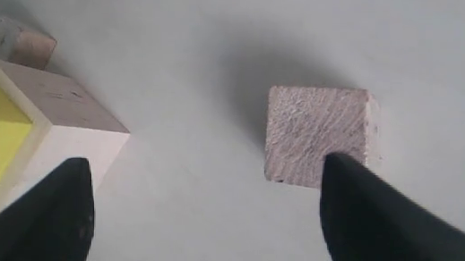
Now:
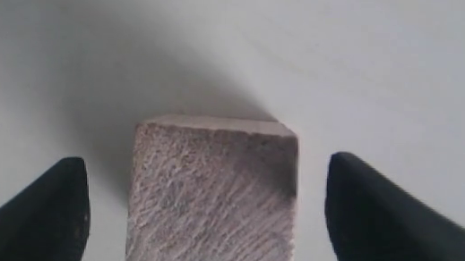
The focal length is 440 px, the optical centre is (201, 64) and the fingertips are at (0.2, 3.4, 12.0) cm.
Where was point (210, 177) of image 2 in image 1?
[313, 115]
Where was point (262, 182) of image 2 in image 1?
[345, 117]
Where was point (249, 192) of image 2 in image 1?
[337, 123]
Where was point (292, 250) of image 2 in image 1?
[366, 158]
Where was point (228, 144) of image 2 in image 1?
[324, 95]
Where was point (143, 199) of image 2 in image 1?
[274, 128]
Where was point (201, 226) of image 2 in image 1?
[308, 143]
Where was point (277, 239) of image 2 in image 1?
[356, 151]
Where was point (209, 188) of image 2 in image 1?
[312, 121]
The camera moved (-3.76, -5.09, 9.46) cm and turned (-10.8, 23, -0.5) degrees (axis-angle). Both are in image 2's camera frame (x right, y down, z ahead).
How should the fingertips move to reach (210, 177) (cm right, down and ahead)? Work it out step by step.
Match in image 1: (313, 115)
Lens distortion: small
Without the rotation = (313, 115) rotated by (10.8, -23, 0.5) degrees = (133, 31)
Parallax in y = 31 - 177 = -146 px
Pixels from centre = 31 - 64 = -33 px
Depth = (focal length * move down - pixels from centre * move ahead) / parallax = (440 * (-5.09) - (-33) * 9.46) / (-146) = (-2239.6 - (-312.18)) / (-146) = -1927.42 / (-146) = 13.2 cm
Right of the camera = (x - centre x) * depth / focal length = (210 - 201) * 13.2 / 440 = 0.3 cm
Down from the camera = (y - centre y) * depth / focal length = (177 - 64) * 13.2 / 440 = 3.4 cm
Offset = (right, down, depth) - fingertips = (0.3, 3.4, 13.2) - (0.2, 3.4, 12.0) = (0.1, 0.0, 1.2) cm
Would the fingertips close on that exact spot? maybe
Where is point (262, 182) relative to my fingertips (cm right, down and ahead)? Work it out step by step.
Match in image 1: (345, 117)
Lens distortion: small
Without the rotation = (345, 117) rotated by (10.8, -23, 0.5) degrees = (163, 33)
Parallax in y = 33 - 182 = -149 px
Pixels from centre = 33 - 64 = -31 px
Depth = (focal length * move down - pixels from centre * move ahead) / parallax = (440 * (-5.09) - (-31) * 9.46) / (-149) = (-2239.6 - (-293.26)) / (-149) = -1946.34 / (-149) = 13.1 cm
Right of the camera = (x - centre x) * depth / focal length = (262 - 201) * 13.1 / 440 = 1.8 cm
Down from the camera = (y - centre y) * depth / focal length = (182 - 64) * 13.1 / 440 = 3.5 cm
Offset = (right, down, depth) - fingertips = (1.8, 3.5, 13.1) - (0.2, 3.4, 12.0) = (1.6, 0.1, 1.1) cm
Would the fingertips close on that exact spot? maybe
